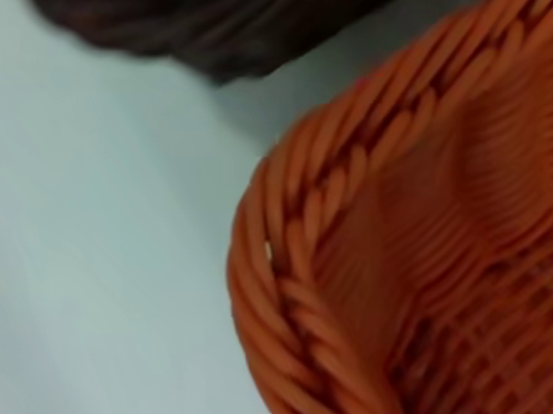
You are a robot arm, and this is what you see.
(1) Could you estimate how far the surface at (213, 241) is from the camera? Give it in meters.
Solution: Approx. 0.277 meters
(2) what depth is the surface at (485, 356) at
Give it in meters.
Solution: Approx. 0.251 meters
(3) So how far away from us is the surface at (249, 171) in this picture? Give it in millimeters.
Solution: Approx. 281 millimeters
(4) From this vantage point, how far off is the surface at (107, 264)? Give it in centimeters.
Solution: Approx. 27.5 centimeters
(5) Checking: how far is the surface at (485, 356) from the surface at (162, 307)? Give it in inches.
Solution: Approx. 3.4 inches
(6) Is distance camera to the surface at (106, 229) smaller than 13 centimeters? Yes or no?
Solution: No
